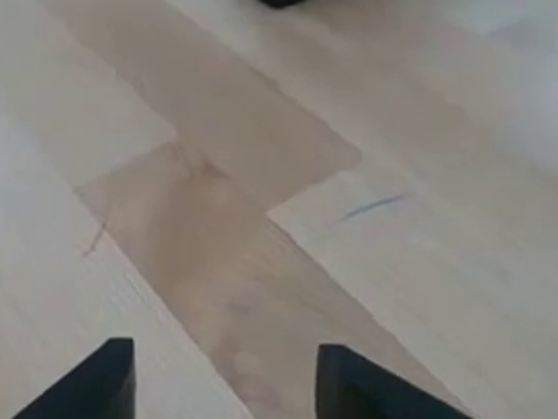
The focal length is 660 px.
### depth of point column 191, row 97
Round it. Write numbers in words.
twenty-six centimetres

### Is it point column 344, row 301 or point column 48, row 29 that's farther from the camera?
point column 48, row 29

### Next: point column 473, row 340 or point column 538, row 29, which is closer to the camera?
point column 473, row 340

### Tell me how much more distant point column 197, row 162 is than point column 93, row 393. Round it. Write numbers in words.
sixteen centimetres

